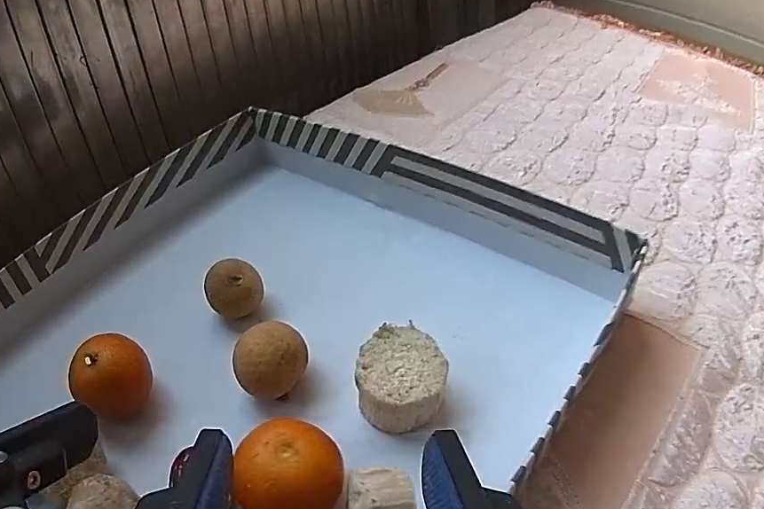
Q: From this vantage point, how far off is the round brown fruit at pixel column 271, row 356 (cm)? A rough figure will do. Answer in a sentence.
A: The range from the camera to the round brown fruit at pixel column 271, row 356 is 19 cm.
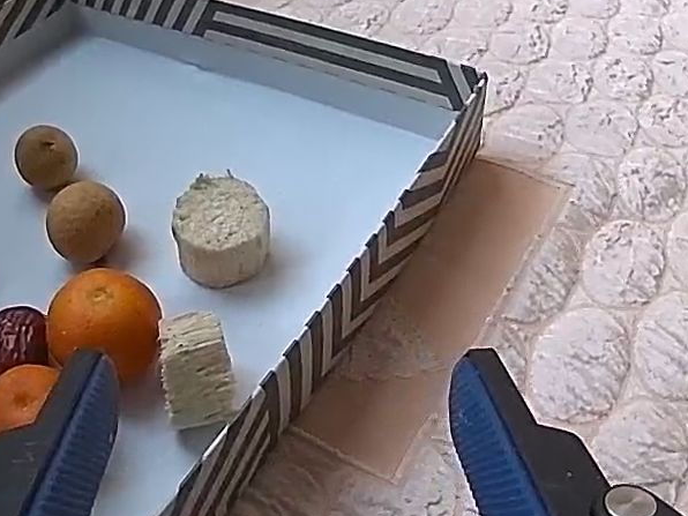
Q: From this vantage point, how far off is the round brown fruit at pixel column 83, row 217 (cm)? A rough figure will do. Answer in a sentence.
A: The range from the camera to the round brown fruit at pixel column 83, row 217 is 23 cm.
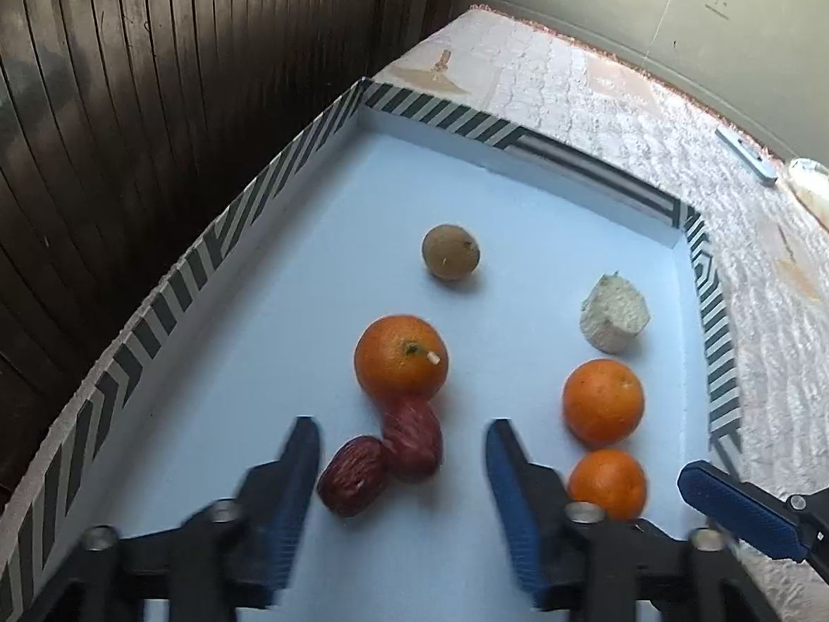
Q: From this vantage point, how far off is the small brown fruit at pixel column 450, row 253 (cm)? A rough figure will do. Answer in a sentence.
A: The range from the camera to the small brown fruit at pixel column 450, row 253 is 18 cm.
